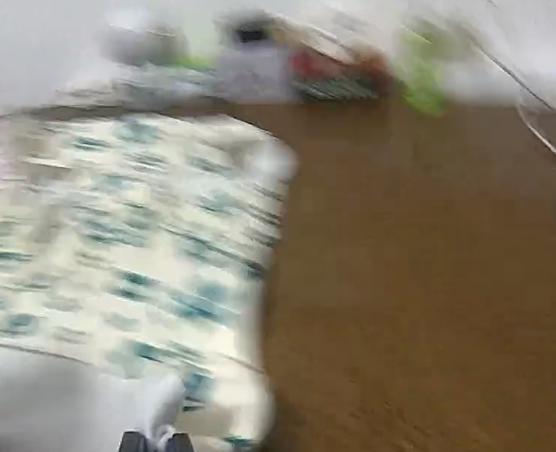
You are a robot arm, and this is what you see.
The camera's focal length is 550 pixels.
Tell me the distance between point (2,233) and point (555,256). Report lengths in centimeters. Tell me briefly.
39.7 centimeters or so.

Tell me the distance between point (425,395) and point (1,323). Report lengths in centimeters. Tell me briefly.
24.5 centimeters or so.

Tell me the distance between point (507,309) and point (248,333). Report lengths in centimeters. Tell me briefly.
14.0 centimeters or so.

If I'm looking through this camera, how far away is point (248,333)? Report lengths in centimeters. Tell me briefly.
Approximately 27.2 centimeters.

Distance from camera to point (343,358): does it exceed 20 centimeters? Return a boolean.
true

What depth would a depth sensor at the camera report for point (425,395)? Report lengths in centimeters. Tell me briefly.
Roughly 23.2 centimeters.

